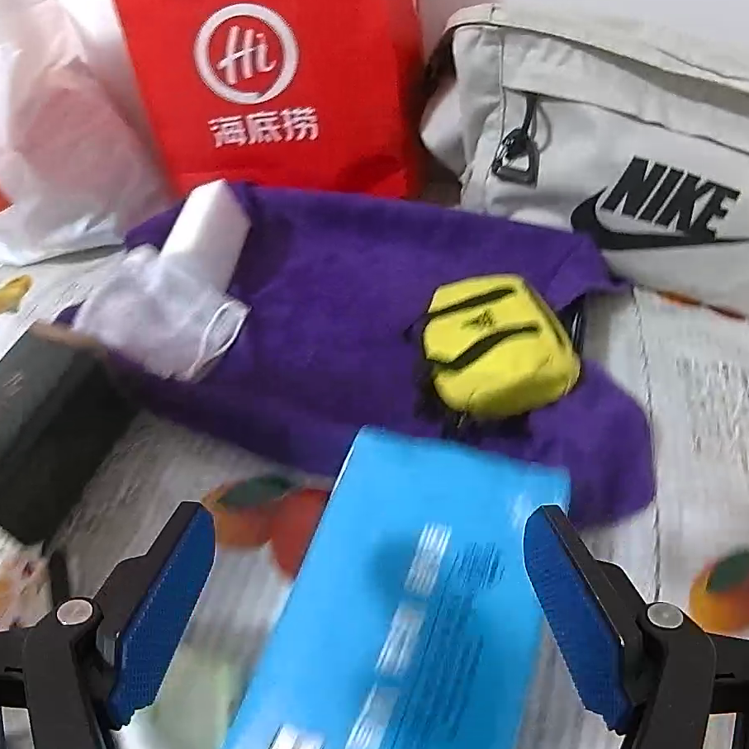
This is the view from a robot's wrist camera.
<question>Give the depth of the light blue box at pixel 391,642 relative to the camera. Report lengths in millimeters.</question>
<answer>143 mm</answer>
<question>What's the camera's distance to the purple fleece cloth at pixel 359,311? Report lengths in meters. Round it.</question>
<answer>0.34 m</answer>
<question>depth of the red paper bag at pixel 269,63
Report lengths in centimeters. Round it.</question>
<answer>33 cm</answer>
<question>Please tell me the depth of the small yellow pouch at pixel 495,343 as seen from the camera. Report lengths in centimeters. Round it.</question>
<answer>24 cm</answer>
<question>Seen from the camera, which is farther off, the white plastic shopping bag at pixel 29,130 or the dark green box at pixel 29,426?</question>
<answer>the white plastic shopping bag</answer>
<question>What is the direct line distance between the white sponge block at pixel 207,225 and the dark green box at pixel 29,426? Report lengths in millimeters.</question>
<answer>189 mm</answer>
